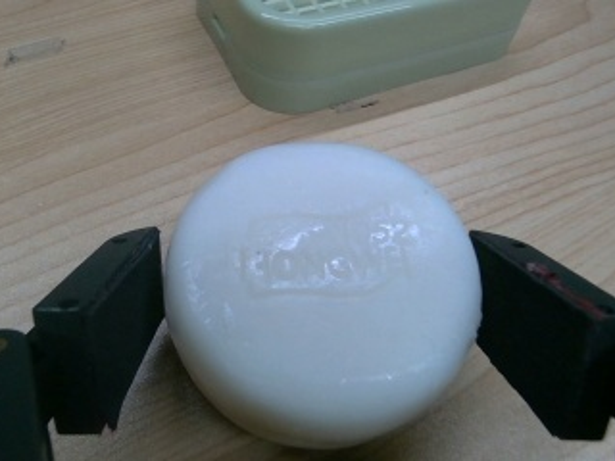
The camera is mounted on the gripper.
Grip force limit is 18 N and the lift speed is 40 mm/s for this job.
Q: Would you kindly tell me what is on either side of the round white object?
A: There is a black gripper jaw on each side of the round white object.
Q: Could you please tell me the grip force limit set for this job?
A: 18 N
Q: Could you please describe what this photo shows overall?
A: A round, glossy white bar that looks like soap, with a faint stamped mark on top, sits between two black gripper jaws. Behind it is part of a pale green plastic item with a grid-like top. Everything is above a light wood-grain surface.
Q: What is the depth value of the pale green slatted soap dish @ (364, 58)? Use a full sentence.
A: The scene depth at the pale green slatted soap dish @ (364, 58) is 14.3 cm.
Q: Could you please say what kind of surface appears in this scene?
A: It is a light-coloured surface with a visible wood grain.
